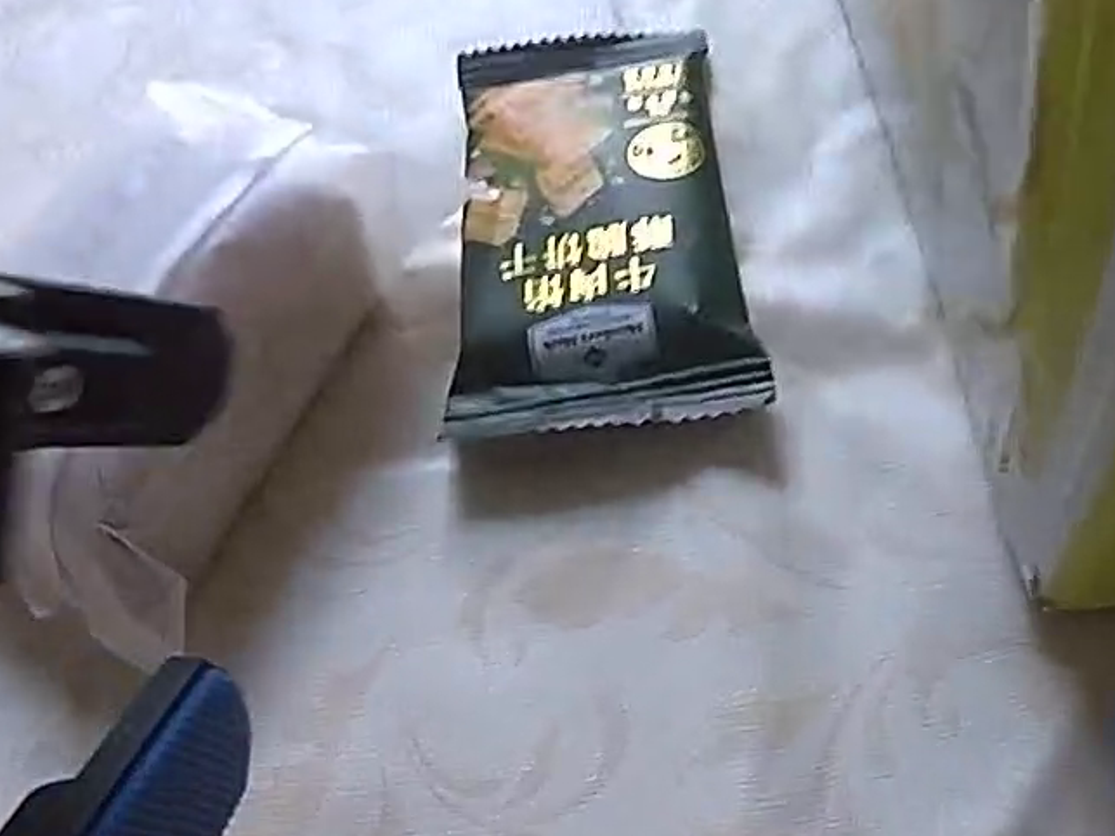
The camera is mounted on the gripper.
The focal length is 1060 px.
Query: how wide would u say the green cracker packet at x=600, y=238 is
A rough figure will do. Reply in plain English.
Result: About 5 cm.
